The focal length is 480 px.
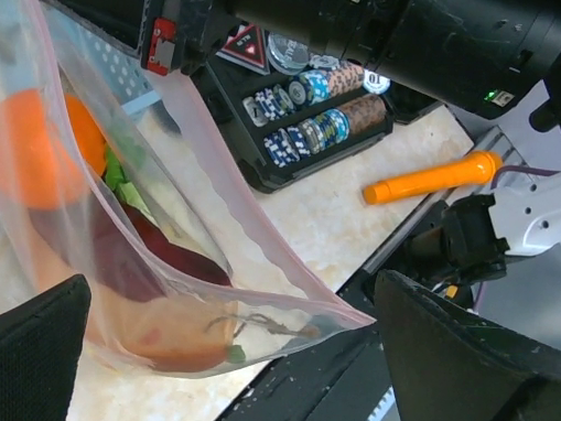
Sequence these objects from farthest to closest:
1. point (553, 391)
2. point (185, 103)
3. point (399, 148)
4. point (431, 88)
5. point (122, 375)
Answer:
1. point (399, 148)
2. point (122, 375)
3. point (185, 103)
4. point (431, 88)
5. point (553, 391)

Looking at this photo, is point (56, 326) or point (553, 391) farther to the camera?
point (56, 326)

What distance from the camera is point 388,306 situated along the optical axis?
0.139 m

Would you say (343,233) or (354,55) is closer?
(354,55)

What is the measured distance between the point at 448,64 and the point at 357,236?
453 millimetres

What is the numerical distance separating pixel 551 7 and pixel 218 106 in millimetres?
400

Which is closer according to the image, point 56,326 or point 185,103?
point 56,326

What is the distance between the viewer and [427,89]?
172 mm

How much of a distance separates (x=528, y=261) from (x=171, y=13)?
2.342 feet

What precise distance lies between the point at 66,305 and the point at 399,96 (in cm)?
58.6

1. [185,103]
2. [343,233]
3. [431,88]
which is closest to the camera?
[431,88]

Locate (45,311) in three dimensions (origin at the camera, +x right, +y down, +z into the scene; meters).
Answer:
(-0.053, 0.023, 0.103)

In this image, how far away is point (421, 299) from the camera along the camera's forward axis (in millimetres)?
124

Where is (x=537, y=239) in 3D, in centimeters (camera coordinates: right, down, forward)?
(23.7, 2.8, 46.5)

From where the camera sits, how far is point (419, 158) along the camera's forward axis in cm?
70.3

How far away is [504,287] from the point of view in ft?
2.268

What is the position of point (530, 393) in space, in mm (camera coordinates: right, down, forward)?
(37, 27, 73)

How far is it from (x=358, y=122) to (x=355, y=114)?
0.036 feet

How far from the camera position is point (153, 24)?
16.2cm

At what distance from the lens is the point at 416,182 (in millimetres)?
639

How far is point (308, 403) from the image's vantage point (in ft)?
1.623

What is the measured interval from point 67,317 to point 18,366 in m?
0.027

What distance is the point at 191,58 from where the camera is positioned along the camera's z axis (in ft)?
0.560
